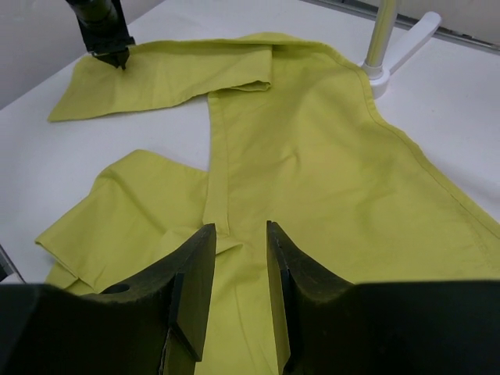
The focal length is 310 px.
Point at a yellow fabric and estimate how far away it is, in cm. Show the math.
Location: (308, 158)
Edge pixels: (60, 220), (458, 189)
Span in the image = √((458 - 60)² + (220 - 189)²) = 399 px
Real span ≈ 48.6 cm
Distance from the camera = focal length · real span / span in the image = 310 · 48.6 / 399 = 37.8 cm
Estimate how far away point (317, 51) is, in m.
0.52
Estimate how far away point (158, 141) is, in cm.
48.8
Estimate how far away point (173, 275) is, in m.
0.09
